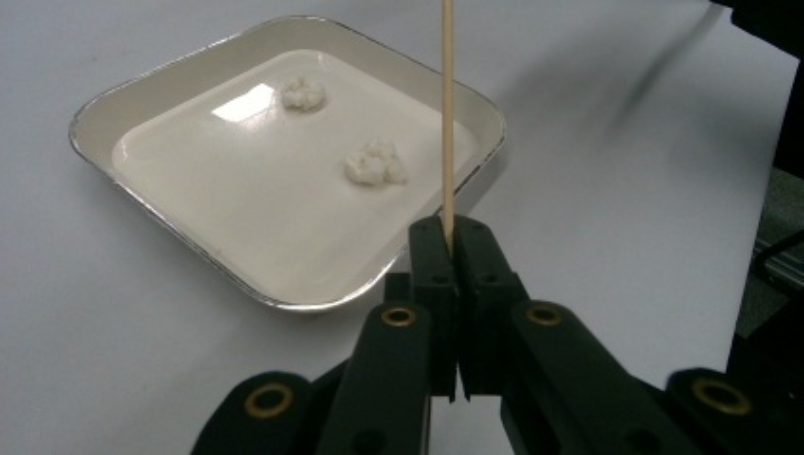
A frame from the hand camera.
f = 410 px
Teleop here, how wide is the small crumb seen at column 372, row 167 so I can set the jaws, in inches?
around 0.9 in
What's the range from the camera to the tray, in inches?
around 7.1 in
